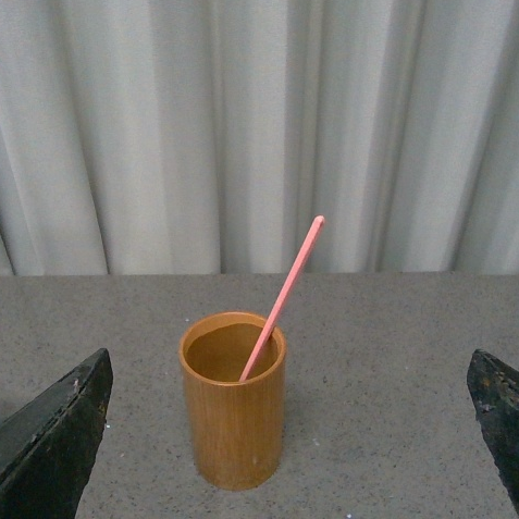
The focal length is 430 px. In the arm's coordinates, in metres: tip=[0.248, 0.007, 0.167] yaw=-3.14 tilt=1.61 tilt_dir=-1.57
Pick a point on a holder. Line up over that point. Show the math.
Holder: pixel (233, 400)
Where the gripper would land: below the image
Offset right in the image: about -0.023 m
Offset up in the image: about 0.147 m
Image right, in the arm's axes = (cos(yaw), sin(yaw)) = (cos(-3.14), sin(-3.14)) = (-1.000, -0.002)
Image up, in the arm's axes = (-sin(yaw), cos(yaw)) = (0.002, -1.000)
Move = offset right * image right + offset up * image up = -0.023 * (-1.000, -0.002) + 0.147 * (0.002, -1.000) = (0.023, -0.147) m
Target = tip + move = (0.248, 0.007) + (0.023, -0.147) = (0.271, -0.140) m
Length of the move = sqrt(0.023^2 + (-0.147)^2) = 0.149 m
Lined up already (within 0.02 m)? 0.149 >= 0.02, so no
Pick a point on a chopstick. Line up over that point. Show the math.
Chopstick: pixel (281, 300)
Where the gripper would land: below the image
Offset right in the image: about 0.014 m
Offset up in the image: about 0.201 m
Image right, in the arm's axes = (cos(yaw), sin(yaw)) = (cos(-3.14), sin(-3.14)) = (-1.000, -0.002)
Image up, in the arm's axes = (-sin(yaw), cos(yaw)) = (0.002, -1.000)
Move = offset right * image right + offset up * image up = 0.014 * (-1.000, -0.002) + 0.201 * (0.002, -1.000) = (-0.014, -0.201) m
Target = tip + move = (0.248, 0.007) + (-0.014, -0.201) = (0.234, -0.194) m
Length of the move = sqrt((-0.014)^2 + (-0.201)^2) = 0.201 m
Lined up already (within 0.02 m)? 0.201 >= 0.02, so no
